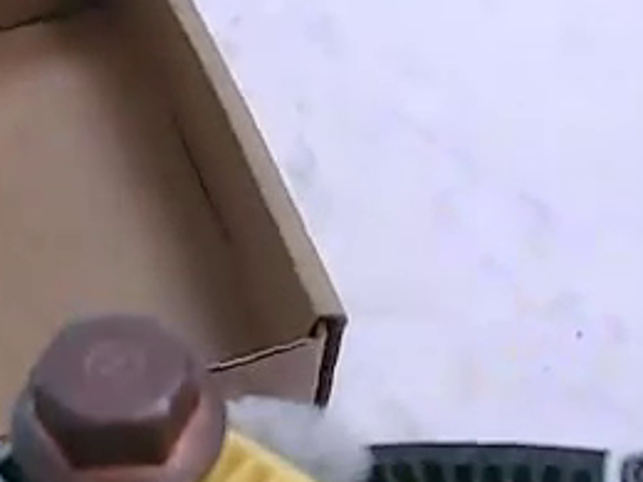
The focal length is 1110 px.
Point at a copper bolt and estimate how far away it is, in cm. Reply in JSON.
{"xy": [119, 418], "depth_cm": 10.2}
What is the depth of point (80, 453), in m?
0.106
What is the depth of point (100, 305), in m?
0.269
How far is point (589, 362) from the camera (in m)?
0.250
